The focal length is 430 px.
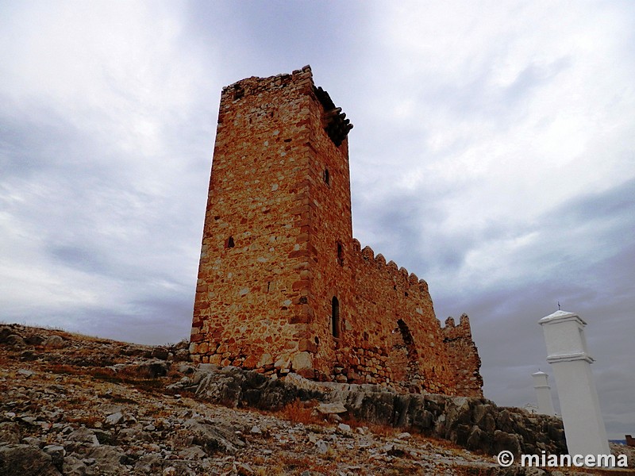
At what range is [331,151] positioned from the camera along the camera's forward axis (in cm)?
1401

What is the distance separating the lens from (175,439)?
17.0 ft

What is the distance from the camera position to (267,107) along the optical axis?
13.5 meters

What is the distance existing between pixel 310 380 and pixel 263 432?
3.54 meters

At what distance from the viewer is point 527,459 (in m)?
7.29

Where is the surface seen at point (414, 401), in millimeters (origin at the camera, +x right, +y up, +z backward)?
(1939, -3268, -8594)

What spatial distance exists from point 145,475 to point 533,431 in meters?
6.74

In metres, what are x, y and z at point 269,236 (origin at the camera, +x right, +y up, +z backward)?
(-1.30, 0.05, -11.68)

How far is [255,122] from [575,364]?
10.6 m

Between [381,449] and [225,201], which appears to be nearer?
[381,449]

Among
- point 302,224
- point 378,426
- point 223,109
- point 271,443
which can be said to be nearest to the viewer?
point 271,443

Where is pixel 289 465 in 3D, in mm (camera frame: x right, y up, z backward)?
(-323, -2605, -4938)

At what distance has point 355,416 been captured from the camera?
8.29 metres

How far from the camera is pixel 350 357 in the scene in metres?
12.1

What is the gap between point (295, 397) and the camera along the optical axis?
8.66 m

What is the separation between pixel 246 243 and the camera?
11.9 meters

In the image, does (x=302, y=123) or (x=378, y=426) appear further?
(x=302, y=123)

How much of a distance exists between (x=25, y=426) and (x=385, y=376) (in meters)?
10.7

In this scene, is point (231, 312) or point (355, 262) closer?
point (231, 312)

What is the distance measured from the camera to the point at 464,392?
1922cm

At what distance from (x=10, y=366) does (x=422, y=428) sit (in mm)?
7585

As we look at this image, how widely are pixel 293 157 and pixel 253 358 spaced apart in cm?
562

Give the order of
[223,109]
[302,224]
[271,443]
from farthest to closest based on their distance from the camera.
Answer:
[223,109] → [302,224] → [271,443]
